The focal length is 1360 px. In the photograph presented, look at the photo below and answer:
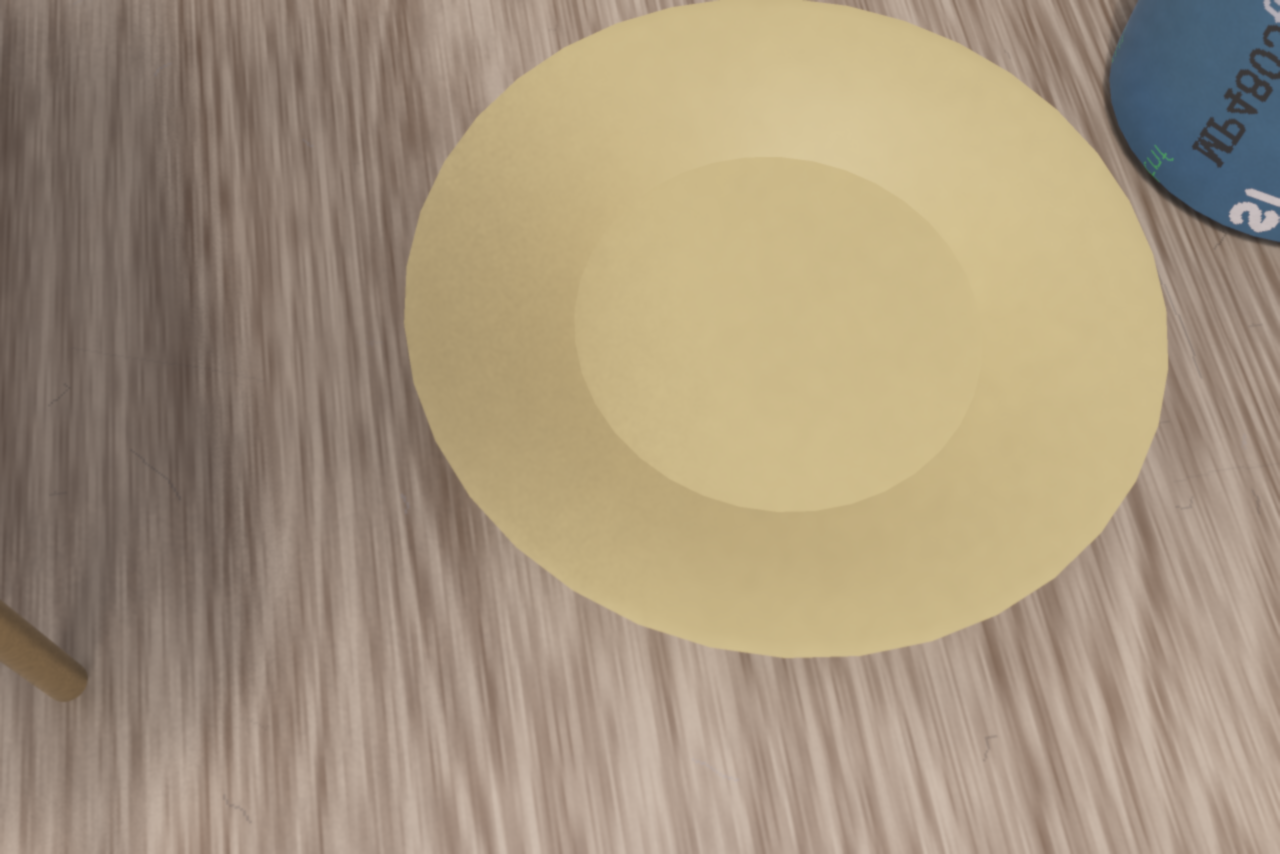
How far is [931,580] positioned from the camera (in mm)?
255

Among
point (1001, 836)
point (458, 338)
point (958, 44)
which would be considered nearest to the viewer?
point (1001, 836)

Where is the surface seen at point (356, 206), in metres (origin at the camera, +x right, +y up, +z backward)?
(-0.064, 0.050, -0.306)

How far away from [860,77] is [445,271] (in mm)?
106

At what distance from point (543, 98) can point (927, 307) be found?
9.6 cm

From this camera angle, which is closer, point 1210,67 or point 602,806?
point 602,806

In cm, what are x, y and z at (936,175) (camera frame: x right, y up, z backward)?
(6.6, 5.6, -30.4)

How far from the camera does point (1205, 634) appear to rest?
0.268 m

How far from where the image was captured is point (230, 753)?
0.253 m

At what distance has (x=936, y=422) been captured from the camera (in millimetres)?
282

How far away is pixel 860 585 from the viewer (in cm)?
25.6

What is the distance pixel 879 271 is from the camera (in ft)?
0.976

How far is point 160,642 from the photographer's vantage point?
261 millimetres

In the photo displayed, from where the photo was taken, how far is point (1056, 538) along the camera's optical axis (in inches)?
10.12

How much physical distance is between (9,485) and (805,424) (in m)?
0.162

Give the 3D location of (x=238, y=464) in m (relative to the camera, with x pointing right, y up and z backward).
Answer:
(-0.082, -0.008, -0.278)

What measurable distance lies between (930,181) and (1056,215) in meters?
0.029

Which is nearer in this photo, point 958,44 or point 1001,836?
point 1001,836

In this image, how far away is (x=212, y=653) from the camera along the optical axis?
26.1cm

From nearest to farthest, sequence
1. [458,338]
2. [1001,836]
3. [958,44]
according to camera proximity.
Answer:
1. [1001,836]
2. [458,338]
3. [958,44]

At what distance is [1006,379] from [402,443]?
0.126 m

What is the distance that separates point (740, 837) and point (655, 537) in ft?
0.188

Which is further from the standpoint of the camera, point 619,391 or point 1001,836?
point 619,391
